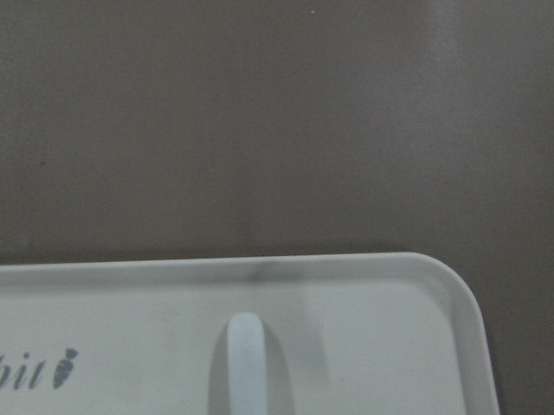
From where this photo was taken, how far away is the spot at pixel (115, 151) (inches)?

8.5 inches

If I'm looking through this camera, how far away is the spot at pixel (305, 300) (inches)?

7.9 inches

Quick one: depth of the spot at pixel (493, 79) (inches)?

9.8 inches

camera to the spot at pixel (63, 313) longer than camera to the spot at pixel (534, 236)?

No

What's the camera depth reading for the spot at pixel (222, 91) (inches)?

9.1 inches

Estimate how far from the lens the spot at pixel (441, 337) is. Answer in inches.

7.9 inches

